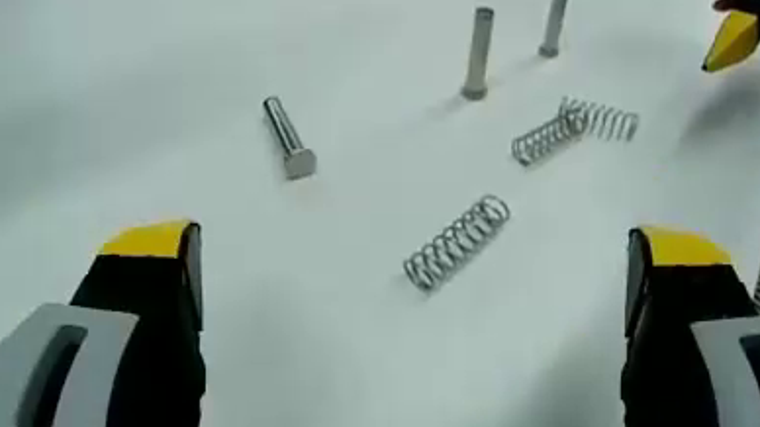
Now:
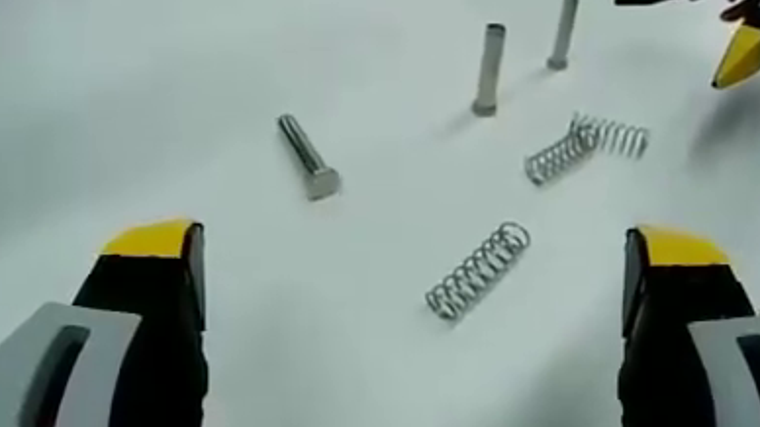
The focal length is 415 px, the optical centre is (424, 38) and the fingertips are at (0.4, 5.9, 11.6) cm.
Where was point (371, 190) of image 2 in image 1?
[354, 170]
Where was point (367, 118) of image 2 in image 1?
[354, 102]
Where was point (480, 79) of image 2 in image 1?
[470, 63]
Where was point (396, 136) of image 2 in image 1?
[383, 118]
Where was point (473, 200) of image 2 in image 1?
[456, 178]
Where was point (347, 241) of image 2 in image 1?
[328, 218]
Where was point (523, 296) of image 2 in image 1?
[505, 270]
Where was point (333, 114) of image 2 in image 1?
[320, 99]
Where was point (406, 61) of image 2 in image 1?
[397, 48]
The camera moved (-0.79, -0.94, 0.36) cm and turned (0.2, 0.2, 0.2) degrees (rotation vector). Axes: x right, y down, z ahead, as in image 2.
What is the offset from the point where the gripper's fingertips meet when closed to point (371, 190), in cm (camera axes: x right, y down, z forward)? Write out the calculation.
Match in image 1: (354, 170)
Lens distortion: too large to triangulate
Depth by eye ≈ 19.8 cm
Right of the camera ≈ -2.7 cm
Down from the camera ≈ 7.7 cm
From the fingertips = (right, down, depth) - fingertips = (-2.7, 7.7, 19.8) - (0.4, 5.9, 11.6) = (-3.1, 1.8, 8.2) cm
Is that point where the fingertips would close? no
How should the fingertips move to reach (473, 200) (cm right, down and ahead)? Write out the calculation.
Match in image 1: (456, 178)
Lens distortion: too large to triangulate
Depth by eye ≈ 19.5 cm
Right of the camera ≈ 2.4 cm
Down from the camera ≈ 8.1 cm
From the fingertips = (right, down, depth) - fingertips = (2.4, 8.1, 19.5) - (0.4, 5.9, 11.6) = (2.0, 2.2, 7.9) cm
Is that point where the fingertips would close? no
